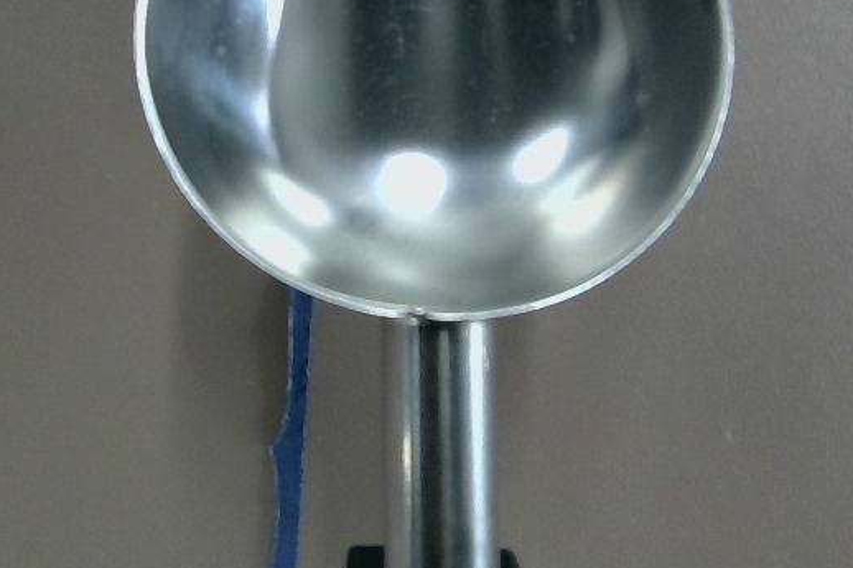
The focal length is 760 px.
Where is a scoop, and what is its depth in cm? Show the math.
Location: (433, 20)
Edge pixels: (178, 184), (697, 184)
Span in pixels = 697 - 178 = 519 px
True span ~ 8.5 cm
Depth = focal length * true span / span in pixels = 760 * 8.5 / 519 = 12.4 cm
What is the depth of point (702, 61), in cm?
13.2
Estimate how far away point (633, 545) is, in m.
0.213
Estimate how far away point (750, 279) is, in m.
0.213
